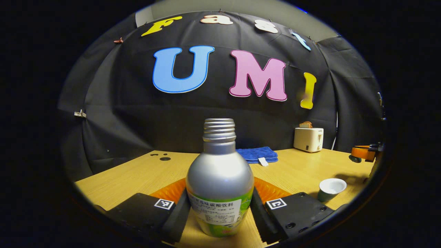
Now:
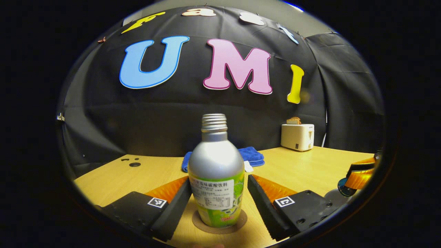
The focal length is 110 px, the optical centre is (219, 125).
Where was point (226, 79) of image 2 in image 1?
[248, 87]
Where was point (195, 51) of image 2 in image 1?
[220, 61]
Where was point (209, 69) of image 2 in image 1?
[233, 78]
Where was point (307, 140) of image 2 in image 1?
[317, 142]
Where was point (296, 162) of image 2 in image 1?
[306, 161]
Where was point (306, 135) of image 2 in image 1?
[316, 138]
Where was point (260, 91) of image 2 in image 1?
[276, 98]
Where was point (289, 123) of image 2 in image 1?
[302, 127]
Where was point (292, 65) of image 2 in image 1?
[305, 73]
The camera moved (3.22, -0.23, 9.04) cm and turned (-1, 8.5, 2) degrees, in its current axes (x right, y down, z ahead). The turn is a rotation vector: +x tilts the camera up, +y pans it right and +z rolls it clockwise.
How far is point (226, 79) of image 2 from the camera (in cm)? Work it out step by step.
Same point in image 1: (248, 87)
Lens distortion: too large to triangulate
Depth by eye ≈ 43.6 cm
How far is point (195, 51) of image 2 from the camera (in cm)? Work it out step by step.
Same point in image 1: (220, 61)
Lens distortion: too large to triangulate
Depth by eye ≈ 37.3 cm
